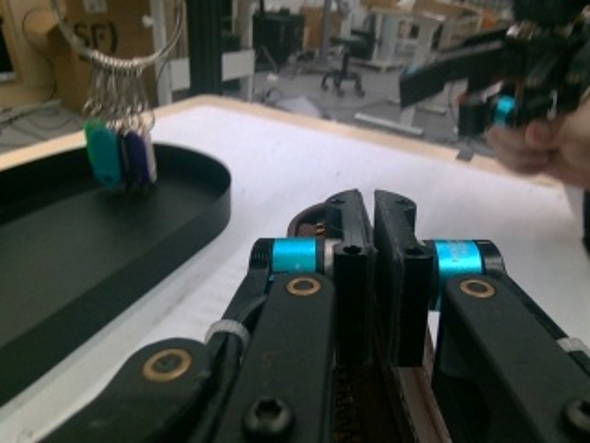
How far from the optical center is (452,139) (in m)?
2.583

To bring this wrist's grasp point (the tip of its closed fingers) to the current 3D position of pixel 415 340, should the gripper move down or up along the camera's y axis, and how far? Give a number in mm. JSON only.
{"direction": "down", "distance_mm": 18}

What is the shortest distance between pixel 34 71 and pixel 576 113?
9.174 feet

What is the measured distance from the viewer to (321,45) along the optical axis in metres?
3.734

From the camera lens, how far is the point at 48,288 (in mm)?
252

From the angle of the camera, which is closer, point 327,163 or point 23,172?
point 23,172

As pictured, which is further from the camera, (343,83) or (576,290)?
(343,83)

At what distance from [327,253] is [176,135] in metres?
0.443

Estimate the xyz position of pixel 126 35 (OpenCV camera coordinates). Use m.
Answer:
(-0.931, -1.031, 2.308)

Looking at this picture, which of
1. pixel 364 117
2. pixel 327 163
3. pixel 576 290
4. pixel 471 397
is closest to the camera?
pixel 471 397

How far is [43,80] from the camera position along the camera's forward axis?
2428mm

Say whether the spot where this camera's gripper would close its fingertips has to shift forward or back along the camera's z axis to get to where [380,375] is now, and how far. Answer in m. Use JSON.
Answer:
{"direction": "back", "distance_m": 0.020}

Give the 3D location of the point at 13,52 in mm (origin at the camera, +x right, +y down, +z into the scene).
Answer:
(-1504, -909, 2290)

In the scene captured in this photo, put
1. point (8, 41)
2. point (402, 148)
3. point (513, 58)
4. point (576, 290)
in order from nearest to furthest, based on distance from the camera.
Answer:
point (513, 58), point (576, 290), point (402, 148), point (8, 41)

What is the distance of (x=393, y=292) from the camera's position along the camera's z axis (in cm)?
8.2

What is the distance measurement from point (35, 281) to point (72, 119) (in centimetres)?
240.0

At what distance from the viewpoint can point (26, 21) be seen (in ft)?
7.457

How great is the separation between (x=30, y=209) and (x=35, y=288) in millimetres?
97

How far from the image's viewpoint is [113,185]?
337 mm

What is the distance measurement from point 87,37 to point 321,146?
222.3 cm

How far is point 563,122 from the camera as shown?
255 mm

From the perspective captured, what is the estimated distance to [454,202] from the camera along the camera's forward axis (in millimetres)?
393

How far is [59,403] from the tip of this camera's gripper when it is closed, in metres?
0.165

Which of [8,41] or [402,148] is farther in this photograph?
[8,41]

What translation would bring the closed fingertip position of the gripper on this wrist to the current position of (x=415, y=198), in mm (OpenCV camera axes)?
(102, -31, 281)

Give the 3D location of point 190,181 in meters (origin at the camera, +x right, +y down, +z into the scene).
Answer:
(-0.094, -0.036, 0.376)

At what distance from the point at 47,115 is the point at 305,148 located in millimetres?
2363
